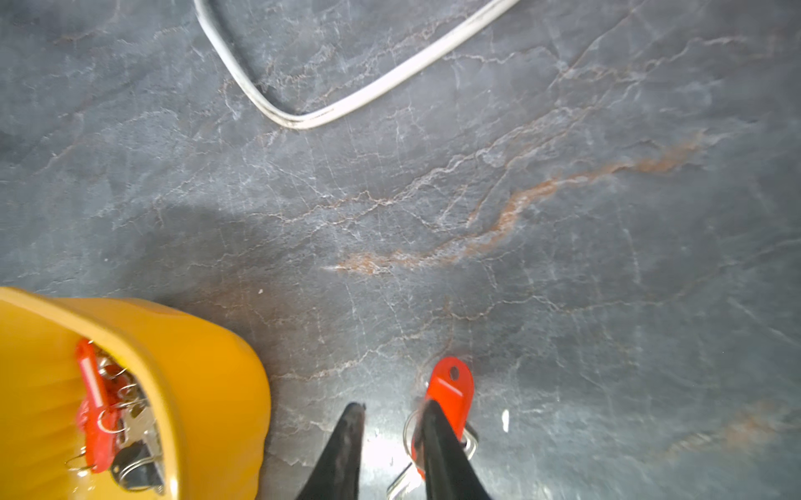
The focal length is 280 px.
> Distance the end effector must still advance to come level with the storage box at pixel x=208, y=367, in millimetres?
26
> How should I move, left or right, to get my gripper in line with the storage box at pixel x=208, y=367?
left
